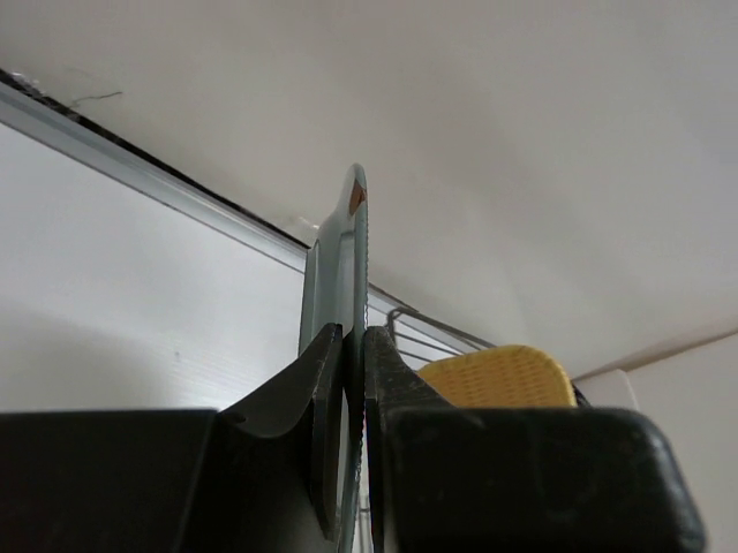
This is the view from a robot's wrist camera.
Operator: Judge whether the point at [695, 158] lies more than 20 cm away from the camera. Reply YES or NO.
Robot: YES
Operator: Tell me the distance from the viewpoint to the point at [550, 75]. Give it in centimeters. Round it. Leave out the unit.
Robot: 41
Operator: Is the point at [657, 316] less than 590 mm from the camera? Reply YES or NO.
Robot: NO
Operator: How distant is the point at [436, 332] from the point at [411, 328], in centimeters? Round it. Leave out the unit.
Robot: 7
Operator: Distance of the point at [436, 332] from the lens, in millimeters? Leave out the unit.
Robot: 755
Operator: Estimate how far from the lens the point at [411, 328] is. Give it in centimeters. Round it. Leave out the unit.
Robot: 70
